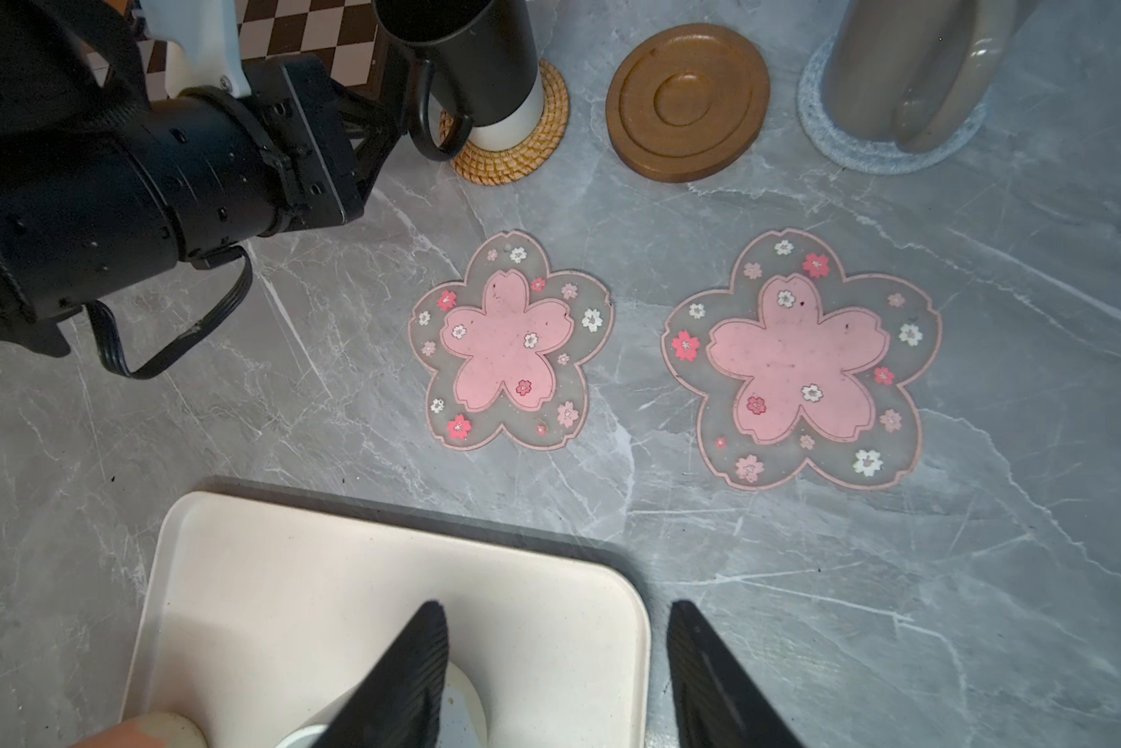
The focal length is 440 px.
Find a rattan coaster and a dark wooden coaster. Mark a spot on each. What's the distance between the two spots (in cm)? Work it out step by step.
Rattan coaster: pixel (491, 168), depth ≈ 33.7 cm
Dark wooden coaster: pixel (689, 90), depth ≈ 30.6 cm
Gap in the image plane ≈ 14.9 cm
Depth gap = 33.7 − 30.6 = 3.1 cm
Distance = √(gap in the image plane² + depth gap²) = √(14.9² + 3.1²) = 15.2 cm
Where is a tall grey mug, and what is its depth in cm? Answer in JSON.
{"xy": [916, 55], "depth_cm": 21.3}
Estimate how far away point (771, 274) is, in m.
0.277
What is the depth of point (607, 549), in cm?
27.5
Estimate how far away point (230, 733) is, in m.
0.313
